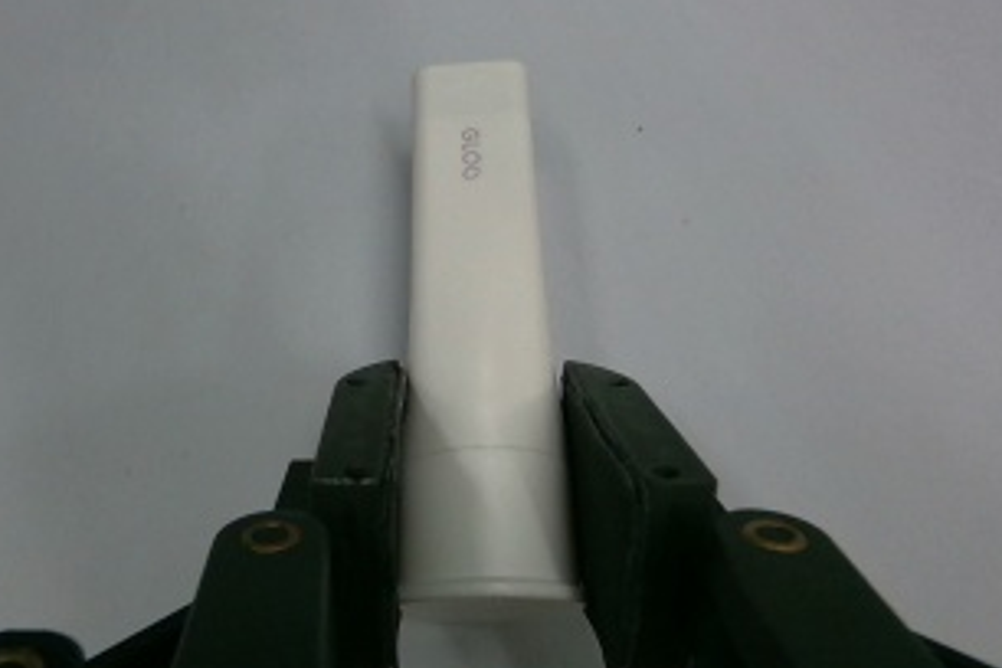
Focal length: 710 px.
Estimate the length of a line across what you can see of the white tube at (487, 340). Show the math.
Actual span ~ 1.7 cm
Edges: (409, 348), (549, 334)
Span in the image = sqrt((549 - 409)**2 + (348 - 334)**2) = 141 px
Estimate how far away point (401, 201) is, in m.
0.134
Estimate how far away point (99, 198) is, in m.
0.131
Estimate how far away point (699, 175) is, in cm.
14.0
